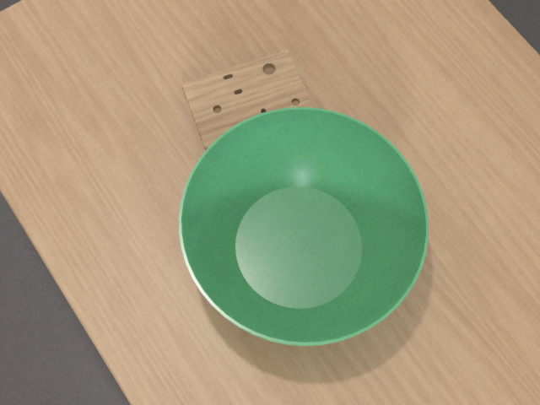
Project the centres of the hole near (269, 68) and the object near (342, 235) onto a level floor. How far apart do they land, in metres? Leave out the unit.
0.196
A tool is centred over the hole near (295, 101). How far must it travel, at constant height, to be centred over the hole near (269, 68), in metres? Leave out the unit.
0.048
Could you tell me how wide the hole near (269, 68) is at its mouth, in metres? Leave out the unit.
0.014
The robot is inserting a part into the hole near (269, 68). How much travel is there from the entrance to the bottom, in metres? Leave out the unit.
0.008
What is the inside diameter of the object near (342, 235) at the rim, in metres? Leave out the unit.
0.213
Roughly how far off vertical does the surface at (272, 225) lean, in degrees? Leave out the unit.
90
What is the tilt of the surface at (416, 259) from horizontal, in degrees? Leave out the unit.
79
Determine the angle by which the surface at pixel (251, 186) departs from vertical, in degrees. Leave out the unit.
40
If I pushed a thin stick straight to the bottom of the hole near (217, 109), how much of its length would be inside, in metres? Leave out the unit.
0.007
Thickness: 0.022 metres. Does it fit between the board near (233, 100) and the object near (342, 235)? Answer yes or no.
Yes.
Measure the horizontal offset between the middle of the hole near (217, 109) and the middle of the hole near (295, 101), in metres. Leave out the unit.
0.082
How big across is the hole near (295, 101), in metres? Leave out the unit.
0.009
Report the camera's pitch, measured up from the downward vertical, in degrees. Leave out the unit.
20
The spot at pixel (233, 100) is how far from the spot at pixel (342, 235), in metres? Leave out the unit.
0.183
